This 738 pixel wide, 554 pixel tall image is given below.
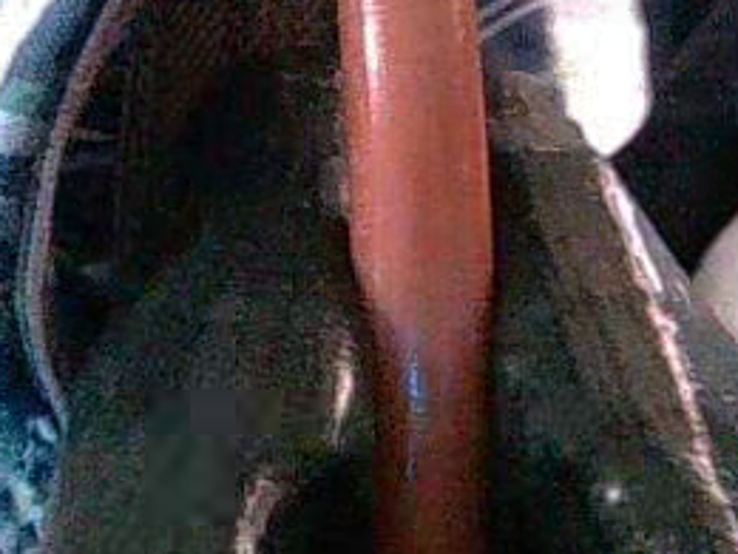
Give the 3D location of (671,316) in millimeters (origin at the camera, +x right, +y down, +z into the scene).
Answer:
(16, 2, 63)

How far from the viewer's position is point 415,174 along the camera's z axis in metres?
0.06

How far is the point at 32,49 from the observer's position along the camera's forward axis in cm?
7.8

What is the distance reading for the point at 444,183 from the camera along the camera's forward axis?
62 millimetres

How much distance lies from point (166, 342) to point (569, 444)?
21 mm

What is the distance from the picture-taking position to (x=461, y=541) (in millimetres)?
63

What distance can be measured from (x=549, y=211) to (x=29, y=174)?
36 mm

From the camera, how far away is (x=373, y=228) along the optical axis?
0.203 ft

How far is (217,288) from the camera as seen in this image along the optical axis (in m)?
0.06

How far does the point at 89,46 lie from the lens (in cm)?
7.7

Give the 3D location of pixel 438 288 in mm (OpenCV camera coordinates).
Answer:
(4, 0, 62)

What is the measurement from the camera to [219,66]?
0.09 meters

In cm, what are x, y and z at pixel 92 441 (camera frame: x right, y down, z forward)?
(-1.4, 0.8, 5.8)

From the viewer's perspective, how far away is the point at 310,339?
5.9 centimetres

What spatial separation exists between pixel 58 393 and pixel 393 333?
34mm
